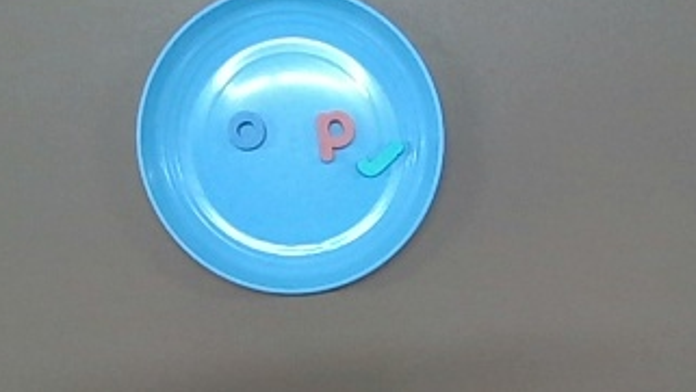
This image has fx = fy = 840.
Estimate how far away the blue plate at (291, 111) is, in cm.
54.4
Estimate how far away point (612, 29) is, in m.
0.562
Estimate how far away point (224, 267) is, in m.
0.565
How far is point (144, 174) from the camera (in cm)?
54.2
